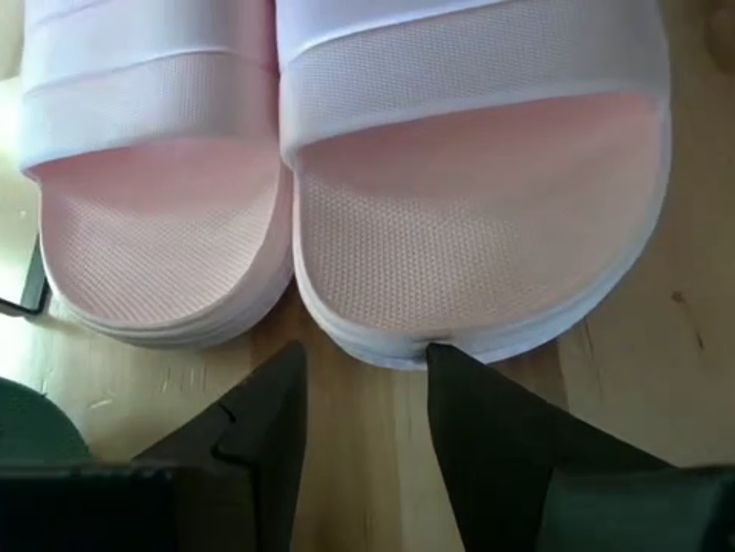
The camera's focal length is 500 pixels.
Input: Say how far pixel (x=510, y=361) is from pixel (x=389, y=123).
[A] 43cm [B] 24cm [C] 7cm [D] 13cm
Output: [C] 7cm
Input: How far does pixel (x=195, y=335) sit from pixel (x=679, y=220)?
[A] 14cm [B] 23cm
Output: [A] 14cm
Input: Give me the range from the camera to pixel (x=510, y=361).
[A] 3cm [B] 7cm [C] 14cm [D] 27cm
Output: [C] 14cm
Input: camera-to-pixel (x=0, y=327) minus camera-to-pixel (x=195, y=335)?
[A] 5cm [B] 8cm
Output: [A] 5cm
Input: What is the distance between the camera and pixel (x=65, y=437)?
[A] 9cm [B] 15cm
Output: [B] 15cm
